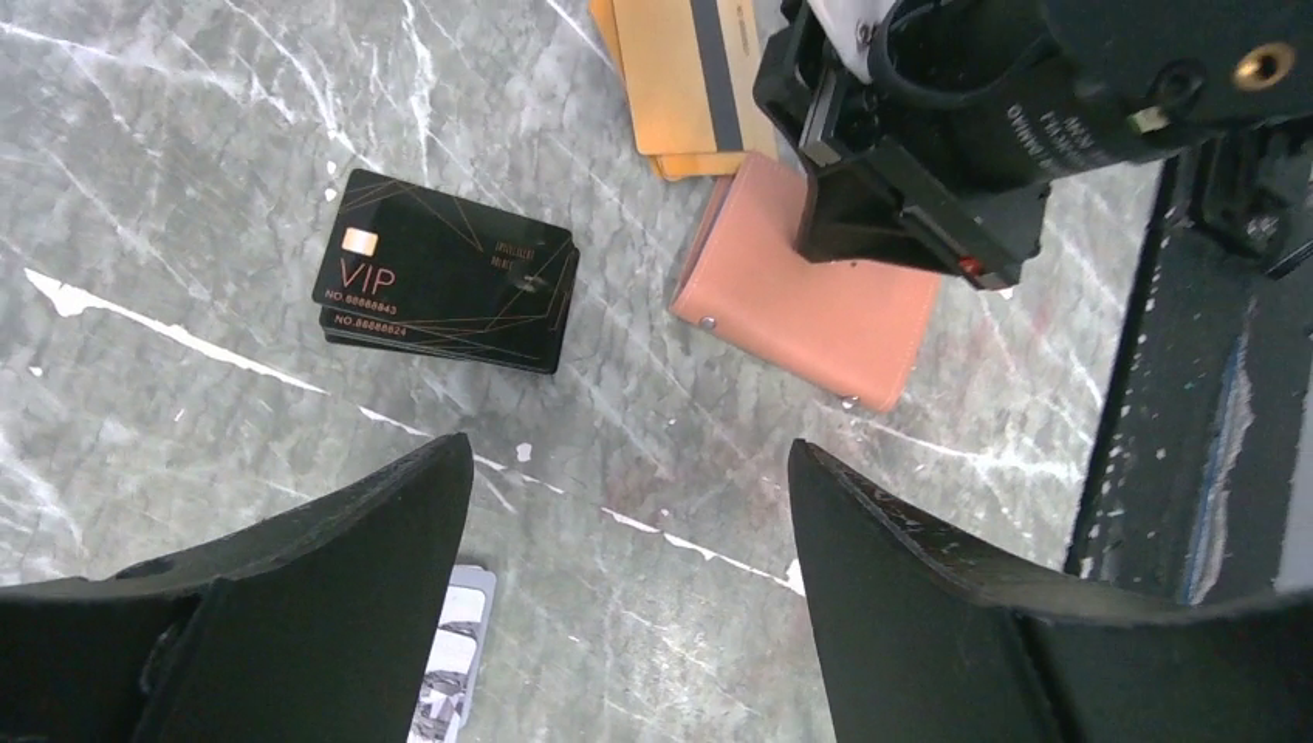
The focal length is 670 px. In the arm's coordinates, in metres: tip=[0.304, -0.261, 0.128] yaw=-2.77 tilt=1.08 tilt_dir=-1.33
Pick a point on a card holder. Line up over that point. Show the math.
Card holder: pixel (827, 318)
Going straight down, the gripper lands at: (567, 471)
Gap right in the picture ≈ 0.103 m
Gap up in the picture ≈ 0.065 m
Picture right, in the arm's axes = (cos(yaw), sin(yaw)) = (cos(-2.77), sin(-2.77)) = (-0.932, -0.363)
Picture up, in the arm's axes = (-sin(yaw), cos(yaw)) = (0.363, -0.932)
Move = gap right · picture right + gap up · picture up = 0.103 · (-0.932, -0.363) + 0.065 · (0.363, -0.932) = (-0.072, -0.098) m
New position = tip + move = (0.304, -0.261) + (-0.072, -0.098) = (0.232, -0.359) m
Distance to move = √((-0.072)² + (-0.098)²) = 0.122 m
Lined up to begin with (within 0.02 m)? 0.122 ≥ 0.02, so no
